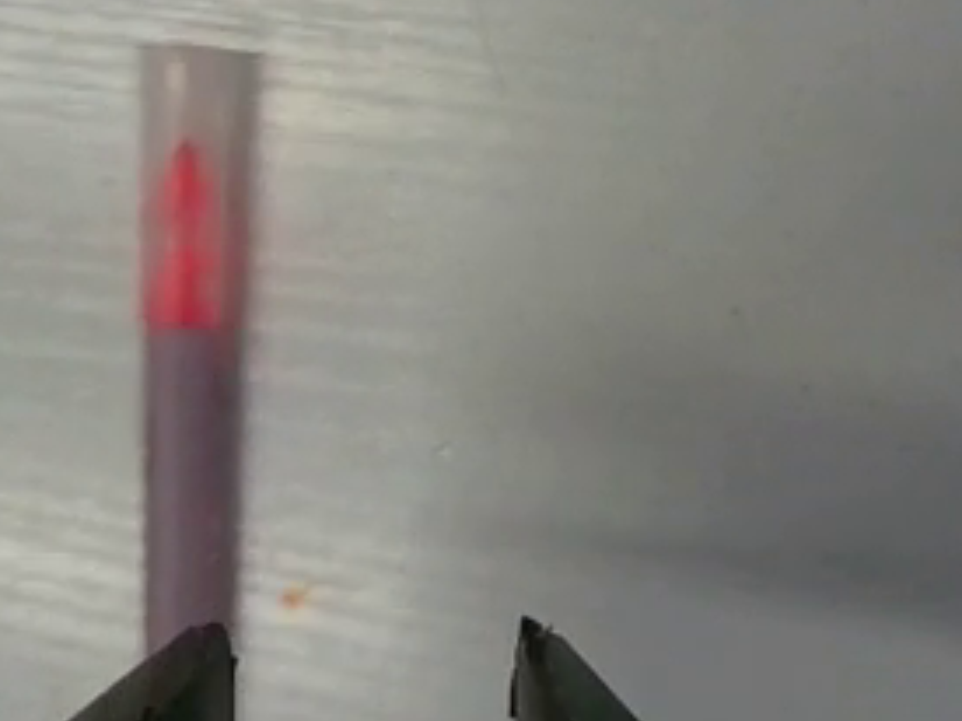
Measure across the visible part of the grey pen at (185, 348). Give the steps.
True size ≈ 1.4 cm
Edges: (145, 348), (243, 348)
Size in pixels = 243 − 145 = 98 px
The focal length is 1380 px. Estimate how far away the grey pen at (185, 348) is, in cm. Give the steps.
Distance from the camera = focal length × true size / size in pixels = 1380 × 1.4 / 98 = 19.7 cm
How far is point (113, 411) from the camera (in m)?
0.199
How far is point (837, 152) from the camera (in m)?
0.173
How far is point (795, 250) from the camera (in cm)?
17.7
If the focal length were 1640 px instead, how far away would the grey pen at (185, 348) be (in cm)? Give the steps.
Distance from the camera = focal length × true size / size in pixels = 1640 × 1.4 / 98 = 23.4 cm
